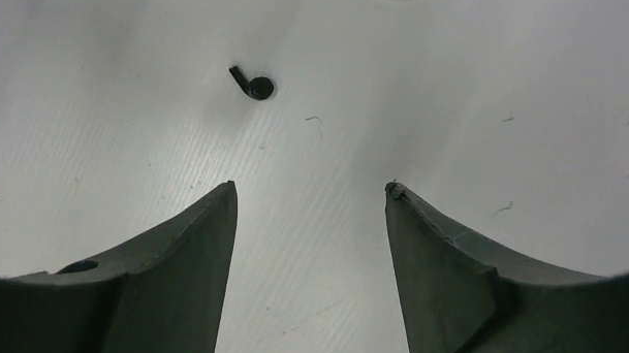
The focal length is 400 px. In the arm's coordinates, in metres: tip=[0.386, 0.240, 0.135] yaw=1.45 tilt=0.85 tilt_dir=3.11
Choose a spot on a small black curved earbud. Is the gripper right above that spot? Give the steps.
Small black curved earbud: at (259, 87)
Going straight down, the gripper lands at: (331, 162)
Gap right in the image ≈ -0.046 m
Gap up in the image ≈ 0.050 m
Image right, in the arm's axes = (cos(yaw), sin(yaw)) = (cos(1.45), sin(1.45)) = (0.121, 0.993)
Image up, in the arm's axes = (-sin(yaw), cos(yaw)) = (-0.993, 0.121)
Move = gap right × image right + gap up × image up = -0.046 × (0.121, 0.993) + 0.050 × (-0.993, 0.121) = (-0.055, -0.040) m
Goal = tip + move = (0.386, 0.240) + (-0.055, -0.040) = (0.331, 0.200) m
Distance to move = √((-0.055)² + (-0.040)²) = 0.068 m
Lined up (within 0.02 m)? 0.068 ≥ 0.02, so no
